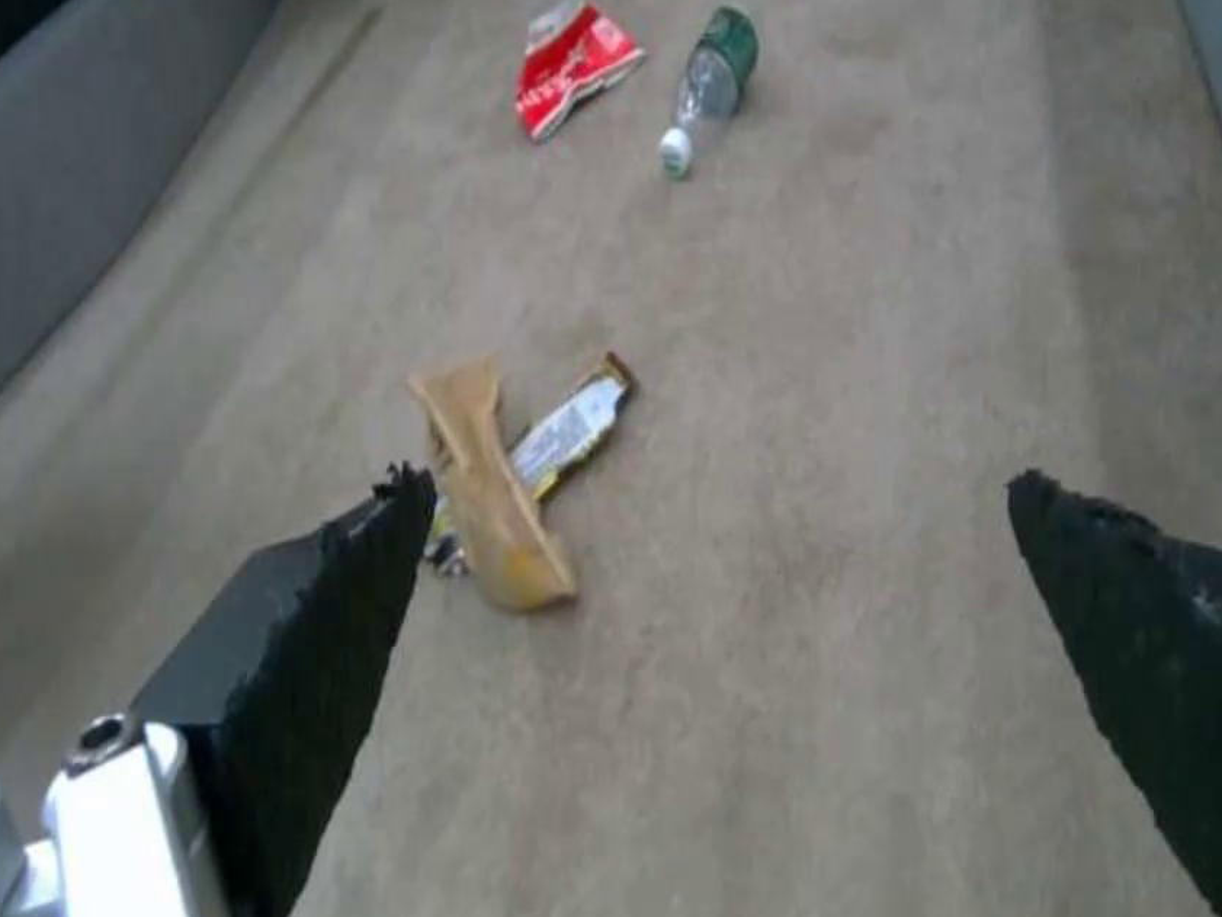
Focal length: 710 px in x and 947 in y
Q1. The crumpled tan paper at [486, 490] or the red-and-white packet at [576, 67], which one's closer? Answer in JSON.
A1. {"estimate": "crumpled tan paper"}

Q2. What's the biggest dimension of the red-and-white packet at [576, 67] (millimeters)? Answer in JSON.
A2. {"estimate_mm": 147}

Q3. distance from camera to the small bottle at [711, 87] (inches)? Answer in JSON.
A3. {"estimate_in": 27.9}

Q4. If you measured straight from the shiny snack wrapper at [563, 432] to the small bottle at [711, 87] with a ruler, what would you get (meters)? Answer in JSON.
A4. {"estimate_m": 0.339}

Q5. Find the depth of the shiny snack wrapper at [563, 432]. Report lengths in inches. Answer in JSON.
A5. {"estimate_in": 21.7}

